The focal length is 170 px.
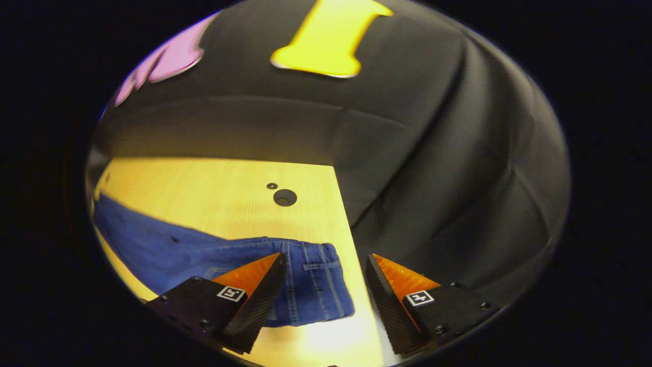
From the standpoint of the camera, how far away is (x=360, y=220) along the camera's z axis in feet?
2.51

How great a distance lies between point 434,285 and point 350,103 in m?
0.40

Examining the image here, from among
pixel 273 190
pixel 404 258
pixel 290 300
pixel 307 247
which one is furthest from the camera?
pixel 404 258

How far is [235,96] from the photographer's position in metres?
0.26

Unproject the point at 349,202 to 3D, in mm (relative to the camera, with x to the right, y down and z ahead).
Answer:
(93, 69, 671)

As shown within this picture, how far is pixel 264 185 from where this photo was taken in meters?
0.39

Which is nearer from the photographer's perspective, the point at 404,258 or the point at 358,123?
the point at 358,123

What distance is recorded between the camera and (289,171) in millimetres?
450

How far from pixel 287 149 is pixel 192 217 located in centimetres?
31.2

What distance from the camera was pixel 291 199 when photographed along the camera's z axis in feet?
1.23

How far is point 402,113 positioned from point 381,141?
11.8 cm

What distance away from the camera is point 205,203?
0.30 meters

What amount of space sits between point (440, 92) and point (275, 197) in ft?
1.88

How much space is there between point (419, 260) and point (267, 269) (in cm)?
60.0

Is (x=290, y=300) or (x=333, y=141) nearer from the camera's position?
(x=290, y=300)

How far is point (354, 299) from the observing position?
21.8 cm

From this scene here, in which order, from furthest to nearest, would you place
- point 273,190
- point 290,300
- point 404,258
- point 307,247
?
point 404,258 → point 273,190 → point 307,247 → point 290,300

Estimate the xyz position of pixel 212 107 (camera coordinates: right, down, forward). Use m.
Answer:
(-0.262, -0.207, 0.261)

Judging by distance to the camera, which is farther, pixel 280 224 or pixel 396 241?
pixel 396 241

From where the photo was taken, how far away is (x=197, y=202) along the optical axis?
0.970 ft

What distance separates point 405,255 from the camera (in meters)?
0.55

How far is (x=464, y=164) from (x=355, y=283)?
459mm

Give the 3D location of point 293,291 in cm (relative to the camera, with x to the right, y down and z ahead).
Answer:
(-5.3, 18.6, 20.3)
